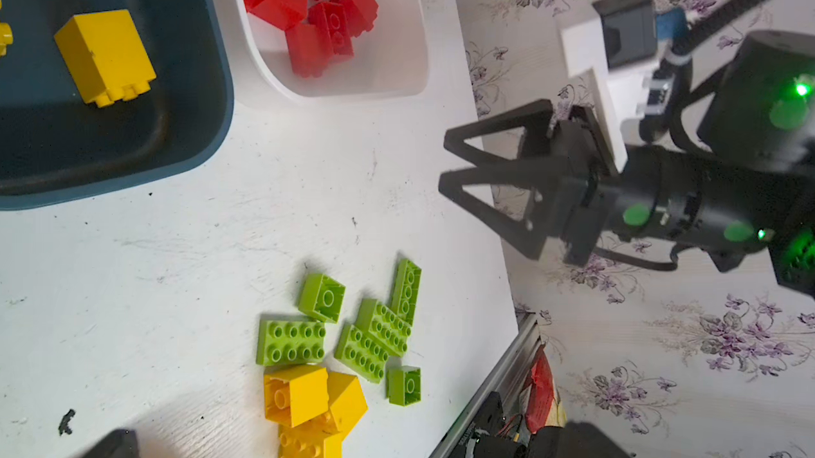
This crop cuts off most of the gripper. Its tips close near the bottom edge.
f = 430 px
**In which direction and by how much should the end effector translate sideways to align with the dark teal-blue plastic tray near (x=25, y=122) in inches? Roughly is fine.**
7 inches left.

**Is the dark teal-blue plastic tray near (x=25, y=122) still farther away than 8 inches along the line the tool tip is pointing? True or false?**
False.

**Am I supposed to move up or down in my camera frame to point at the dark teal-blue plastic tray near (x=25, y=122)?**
Up.

